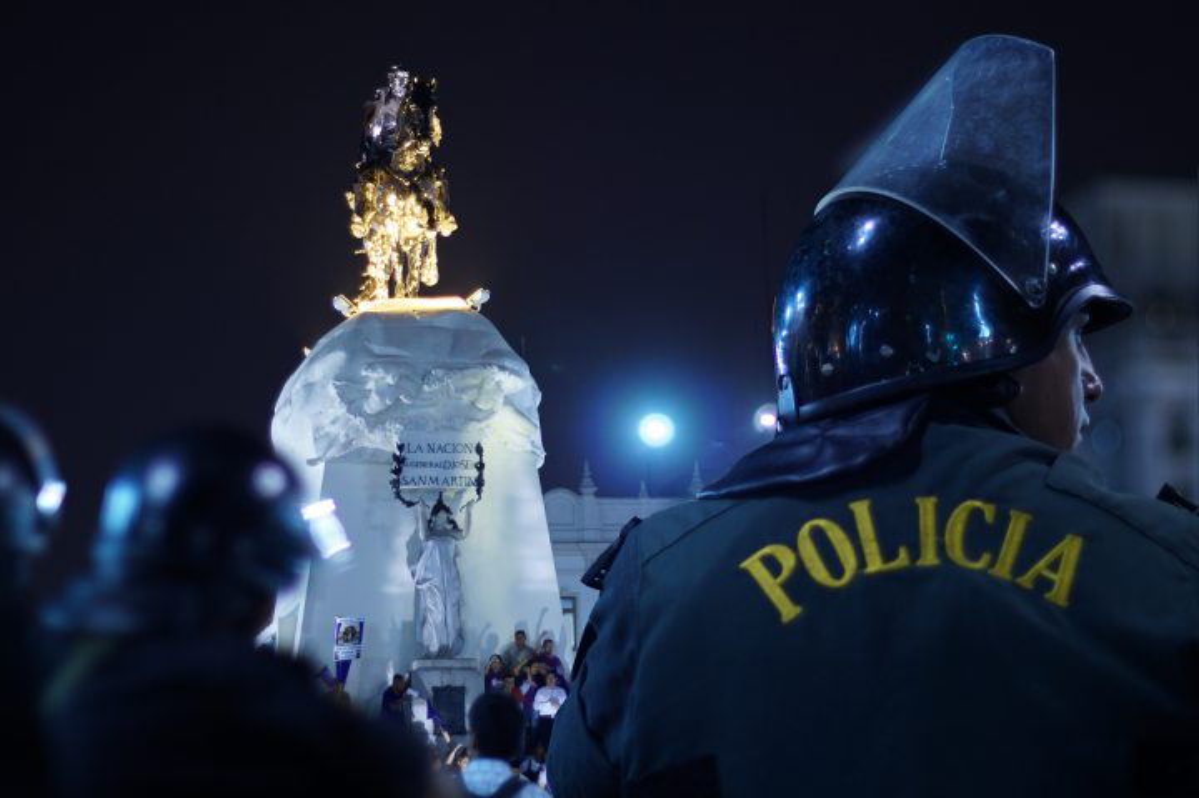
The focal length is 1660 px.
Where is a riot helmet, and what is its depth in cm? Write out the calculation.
Pixel: (940, 247)
Opposite edges: (786, 427), (1053, 64)
Span in the image = sqrt((1053 - 786)^2 + (427 - 64)^2) = 451 px
Physical span: about 41.5 cm
Distance = focal length * physical span / span in the image = 1660 * 41.5 / 451 = 152.7 cm
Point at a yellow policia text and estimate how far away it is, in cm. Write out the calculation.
Pixel: (901, 557)
Opposite edges: (741, 563), (1081, 547)
Span in the image = sqrt((1081 - 741)^2 + (563 - 547)^2) = 340 px
Physical span: about 30.3 cm
Distance = focal length * physical span / span in the image = 1660 * 30.3 / 340 = 147.9 cm
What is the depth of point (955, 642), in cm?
145.9
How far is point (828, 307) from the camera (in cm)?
153.5
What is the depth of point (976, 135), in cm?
154.3
